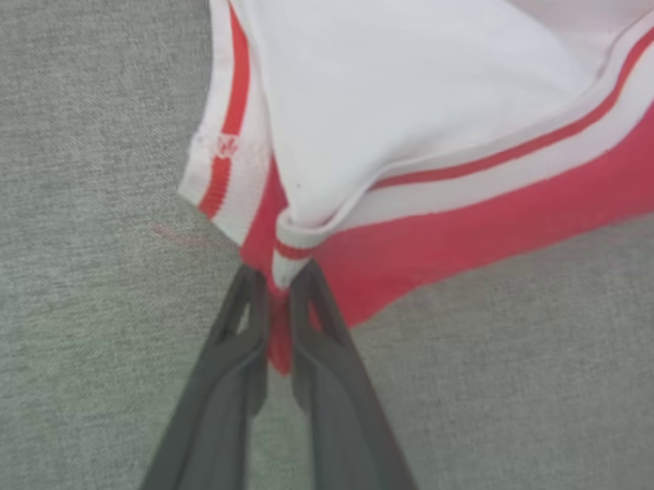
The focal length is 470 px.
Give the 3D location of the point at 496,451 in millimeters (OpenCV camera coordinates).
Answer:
(51, 62, 145)

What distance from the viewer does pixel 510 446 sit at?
14.6 cm

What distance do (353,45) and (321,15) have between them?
1.3 cm

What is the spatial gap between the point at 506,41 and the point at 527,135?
2.9 centimetres

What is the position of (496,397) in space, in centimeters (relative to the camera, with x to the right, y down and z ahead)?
(5.1, 4.6, 14.6)

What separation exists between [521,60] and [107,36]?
12.5 centimetres

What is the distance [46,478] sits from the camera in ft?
0.404

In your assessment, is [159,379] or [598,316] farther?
[598,316]

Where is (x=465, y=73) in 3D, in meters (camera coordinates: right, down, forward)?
(0.040, -0.050, 0.139)

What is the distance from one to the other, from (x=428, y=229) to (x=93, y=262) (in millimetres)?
97

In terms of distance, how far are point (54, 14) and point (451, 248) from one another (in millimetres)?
140

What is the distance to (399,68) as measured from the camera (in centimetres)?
13.6

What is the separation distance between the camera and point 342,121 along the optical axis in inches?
5.05

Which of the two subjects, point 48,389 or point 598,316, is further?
point 598,316

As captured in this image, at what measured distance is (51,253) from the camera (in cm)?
12.8

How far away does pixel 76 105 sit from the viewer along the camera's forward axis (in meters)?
0.134

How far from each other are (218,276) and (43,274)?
4.9 centimetres

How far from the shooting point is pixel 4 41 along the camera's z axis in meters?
0.134

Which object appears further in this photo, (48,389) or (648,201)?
(648,201)

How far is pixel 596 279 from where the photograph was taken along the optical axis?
153 mm

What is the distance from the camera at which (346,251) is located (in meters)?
0.136
